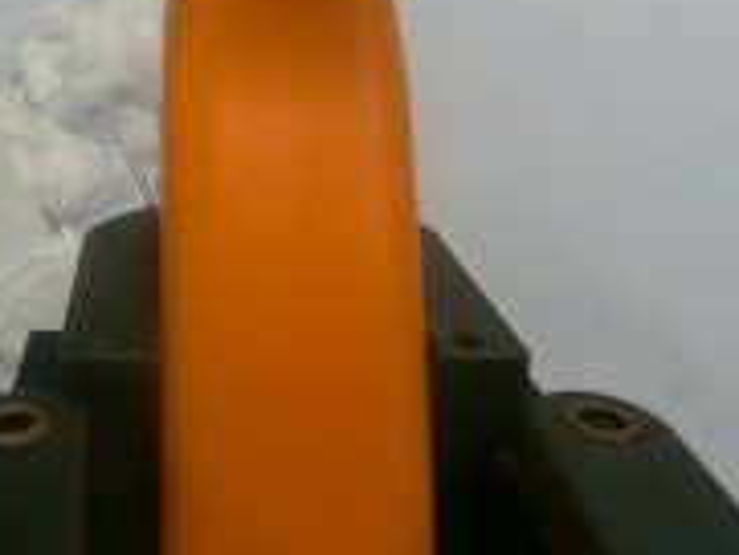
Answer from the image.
What's the distance to the brush handle at column 291, row 255 from the camera position? Measure in metres. Return JSON. -> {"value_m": 0.077}
Give me the depth of the spot at column 340, row 144. Measure in metres. Return JSON. -> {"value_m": 0.080}
Depth check: is the spot at column 622, row 487 in front of the spot at column 483, row 259 from the camera's point of view? Return JSON. -> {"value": true}
Could you tell me how far apart the brush handle at column 291, row 255 and the spot at column 340, row 144 really are? Measure in metres. Return JSON. -> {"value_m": 0.011}
Please compute the straight-line distance between the spot at column 55, row 459 and the spot at column 663, row 71. Measure in metres. Return JSON. -> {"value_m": 0.273}
